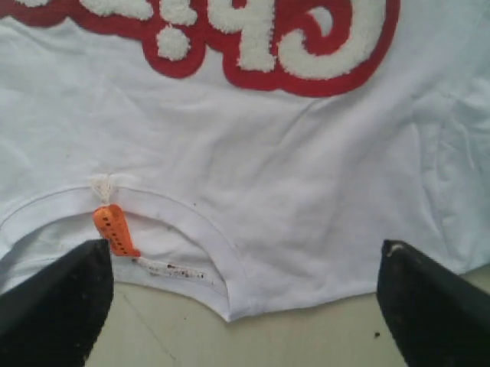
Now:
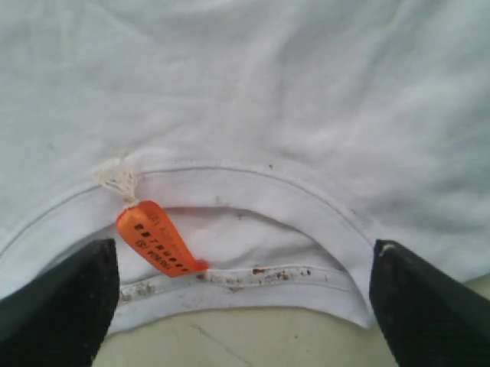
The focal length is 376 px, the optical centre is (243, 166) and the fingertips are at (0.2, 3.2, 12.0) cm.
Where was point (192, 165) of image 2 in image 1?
[148, 190]
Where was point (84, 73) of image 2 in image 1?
[102, 121]
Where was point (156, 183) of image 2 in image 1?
[123, 195]
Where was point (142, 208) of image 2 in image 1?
[111, 208]
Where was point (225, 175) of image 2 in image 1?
[166, 202]
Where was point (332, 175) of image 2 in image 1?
[228, 219]
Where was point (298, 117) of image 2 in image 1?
[217, 180]
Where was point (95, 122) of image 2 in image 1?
[98, 150]
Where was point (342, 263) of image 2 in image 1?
[223, 275]
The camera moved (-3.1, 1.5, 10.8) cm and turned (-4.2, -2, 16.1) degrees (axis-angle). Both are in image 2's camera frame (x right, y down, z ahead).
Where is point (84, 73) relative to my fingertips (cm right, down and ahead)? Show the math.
Same point in image 1: (102, 121)
Lens distortion: small
Without the rotation = (102, 121) rotated by (4.2, 2, -16.1) degrees = (105, 133)
Shift in y = 133 - 73 = 60 px
Pixels from centre = 133 - 166 = -33 px
Depth = (focal length * move down - pixels from centre * move ahead) / shift = (376 * 1.5 - (-33) * 10.8) / 60 = (564 - (-356.4)) / 60 = 920.4 / 60 = 15.3 cm
Right of the camera = (x - centre x) * depth / focal length = (84 - 243) * 15.3 / 376 = -6.5 cm
Down from the camera = (y - centre y) * depth / focal length = (73 - 166) * 15.3 / 376 = -3.8 cm
From the fingertips = (right, down, depth) - fingertips = (-6.5, -3.8, 15.3) - (0.2, 3.2, 12.0) = (-6.7, -7.0, 3.3) cm
Between the fingers? no
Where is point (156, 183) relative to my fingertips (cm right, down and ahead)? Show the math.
Same point in image 1: (123, 195)
Lens distortion: small
Without the rotation = (123, 195) rotated by (4.2, 2, -16.1) degrees = (147, 197)
Shift in y = 197 - 183 = 14 px
Pixels from centre = 197 - 166 = 31 px
Depth = (focal length * move down - pixels from centre * move ahead) / shift = (376 * 1.5 - 31 * 10.8) / 14 = (564 - 334.8) / 14 = 229.2 / 14 = 16.4 cm
Right of the camera = (x - centre x) * depth / focal length = (156 - 243) * 16.4 / 376 = -3.8 cm
Down from the camera = (y - centre y) * depth / focal length = (183 - 166) * 16.4 / 376 = 0.7 cm
From the fingertips = (right, down, depth) - fingertips = (-3.8, 0.7, 16.4) - (0.2, 3.2, 12.0) = (-4.0, -2.5, 4.4) cm
Between the fingers? no
